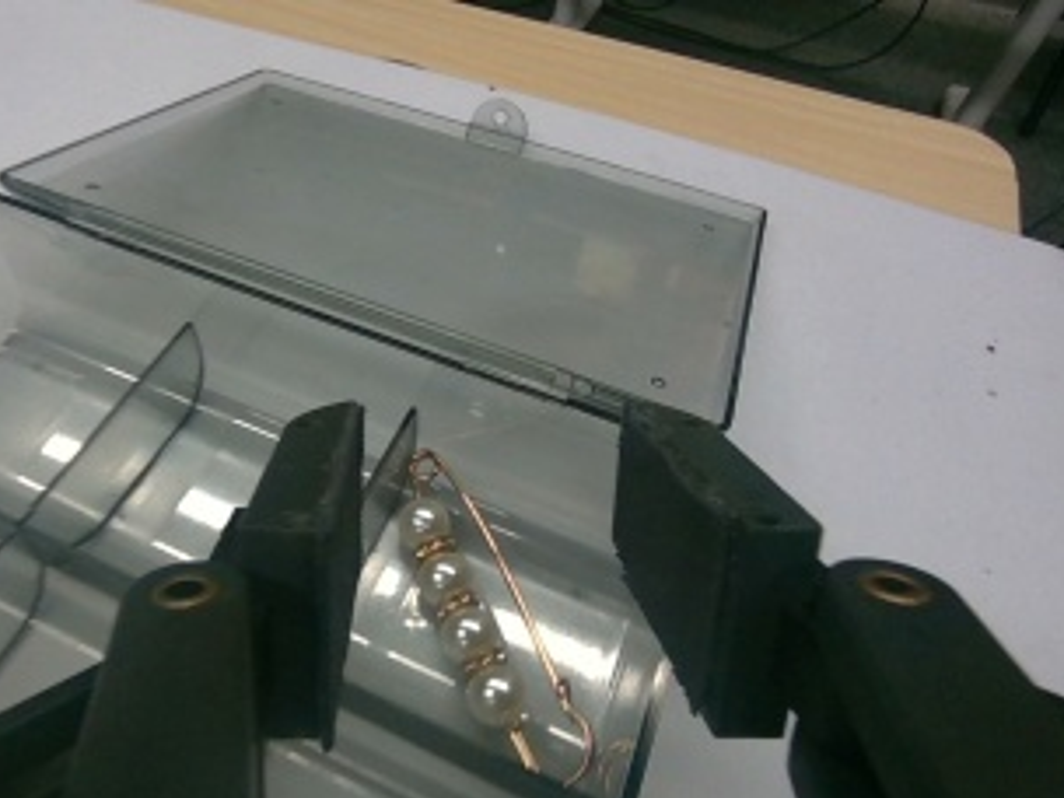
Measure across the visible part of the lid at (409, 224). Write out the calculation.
Actual size ≈ 19.5 cm
Endpoints: (118, 130), (744, 332)
Size in pixels = √((744 − 118)² + (332 − 130)²) = 658 px
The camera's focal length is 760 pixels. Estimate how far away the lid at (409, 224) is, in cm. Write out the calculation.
Distance from the camera = focal length × actual size ÷ size in pixels = 760 × 19.5 ÷ 658 = 22.5 cm
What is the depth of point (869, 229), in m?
0.24
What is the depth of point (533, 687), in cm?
15.6
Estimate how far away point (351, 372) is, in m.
0.17
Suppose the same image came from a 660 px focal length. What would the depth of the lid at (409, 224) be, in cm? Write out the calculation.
Distance from the camera = focal length × actual size ÷ size in pixels = 660 × 19.5 ÷ 658 = 19.6 cm
